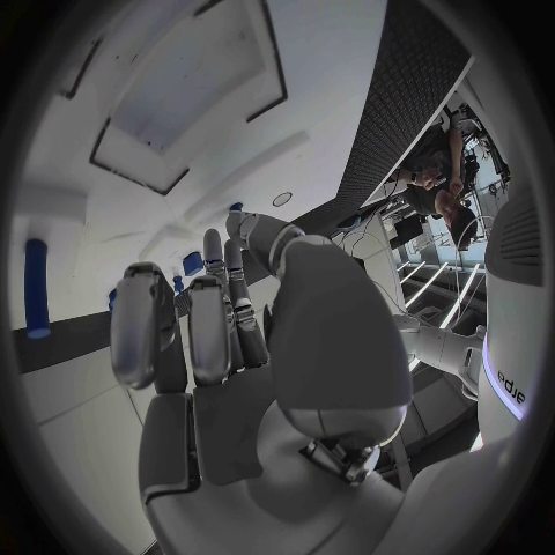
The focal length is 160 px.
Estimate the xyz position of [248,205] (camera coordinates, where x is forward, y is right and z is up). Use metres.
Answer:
(0.140, -0.024, 0.054)

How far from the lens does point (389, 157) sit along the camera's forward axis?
0.173m

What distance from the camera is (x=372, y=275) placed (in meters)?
1.261

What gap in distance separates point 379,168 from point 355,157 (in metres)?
0.096

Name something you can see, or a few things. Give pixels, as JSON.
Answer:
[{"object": "board", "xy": [289, 69]}]

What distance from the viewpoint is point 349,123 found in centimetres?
9.2

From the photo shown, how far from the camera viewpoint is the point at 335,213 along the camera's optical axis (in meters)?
0.368

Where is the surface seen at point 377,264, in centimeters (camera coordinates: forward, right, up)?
(124.2, 96.0, 9.2)

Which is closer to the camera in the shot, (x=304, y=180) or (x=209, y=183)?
(x=209, y=183)

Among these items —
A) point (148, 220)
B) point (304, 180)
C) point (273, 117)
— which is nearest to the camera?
point (273, 117)

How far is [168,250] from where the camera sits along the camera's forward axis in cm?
13.7

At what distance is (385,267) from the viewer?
121.7 cm

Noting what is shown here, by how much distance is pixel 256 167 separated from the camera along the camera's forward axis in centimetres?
9.9

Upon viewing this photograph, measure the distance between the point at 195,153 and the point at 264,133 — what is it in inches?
1.69

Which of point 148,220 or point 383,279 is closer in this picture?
point 148,220

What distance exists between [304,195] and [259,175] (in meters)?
0.091

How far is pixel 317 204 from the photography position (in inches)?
9.05

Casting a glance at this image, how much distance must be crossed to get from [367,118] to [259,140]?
0.102 m
